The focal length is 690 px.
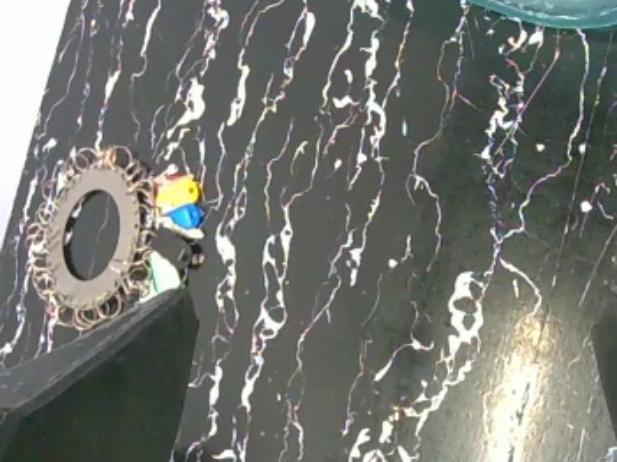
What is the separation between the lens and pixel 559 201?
40.3cm

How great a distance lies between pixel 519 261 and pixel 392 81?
0.539 ft

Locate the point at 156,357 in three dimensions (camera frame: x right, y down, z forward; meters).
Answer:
(-0.027, 0.023, 0.130)

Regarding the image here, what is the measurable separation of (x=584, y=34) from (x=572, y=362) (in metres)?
0.201

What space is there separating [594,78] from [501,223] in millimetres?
105

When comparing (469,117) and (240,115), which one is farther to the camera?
(240,115)

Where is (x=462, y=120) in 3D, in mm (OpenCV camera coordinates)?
(103, -74, 452)

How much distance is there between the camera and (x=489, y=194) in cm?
43.2

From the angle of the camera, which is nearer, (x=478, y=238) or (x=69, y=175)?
(x=478, y=238)

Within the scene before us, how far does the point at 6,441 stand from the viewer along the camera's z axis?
83 millimetres

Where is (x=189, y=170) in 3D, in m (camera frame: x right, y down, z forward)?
(-0.100, -0.052, 0.609)

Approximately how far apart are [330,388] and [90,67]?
431 mm

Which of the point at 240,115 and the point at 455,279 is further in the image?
the point at 240,115

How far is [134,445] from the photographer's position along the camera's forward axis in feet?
0.393

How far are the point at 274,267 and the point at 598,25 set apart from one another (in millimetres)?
296

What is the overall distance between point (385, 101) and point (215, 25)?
0.204 metres

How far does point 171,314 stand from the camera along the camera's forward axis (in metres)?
0.139

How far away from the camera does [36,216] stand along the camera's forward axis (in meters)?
0.738

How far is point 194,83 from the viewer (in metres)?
0.623

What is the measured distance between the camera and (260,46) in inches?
22.85

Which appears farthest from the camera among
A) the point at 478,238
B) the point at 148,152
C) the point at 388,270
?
the point at 148,152

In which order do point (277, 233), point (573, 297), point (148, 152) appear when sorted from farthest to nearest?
point (148, 152) > point (277, 233) > point (573, 297)

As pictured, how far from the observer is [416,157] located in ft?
1.541
